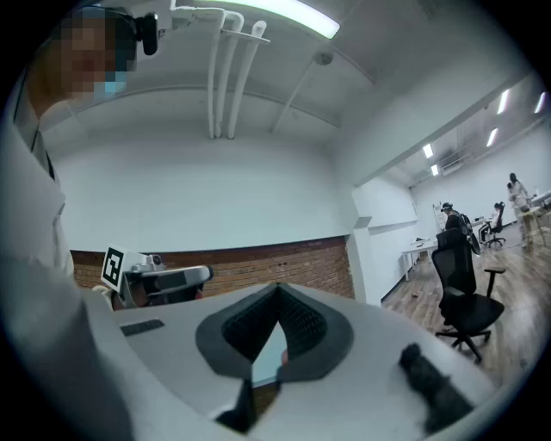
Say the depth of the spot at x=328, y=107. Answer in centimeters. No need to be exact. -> 167
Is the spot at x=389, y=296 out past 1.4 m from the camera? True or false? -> true
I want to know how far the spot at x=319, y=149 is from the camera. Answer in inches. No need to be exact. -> 88
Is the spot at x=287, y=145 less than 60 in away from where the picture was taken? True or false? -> false
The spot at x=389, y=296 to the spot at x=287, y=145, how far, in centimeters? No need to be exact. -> 361
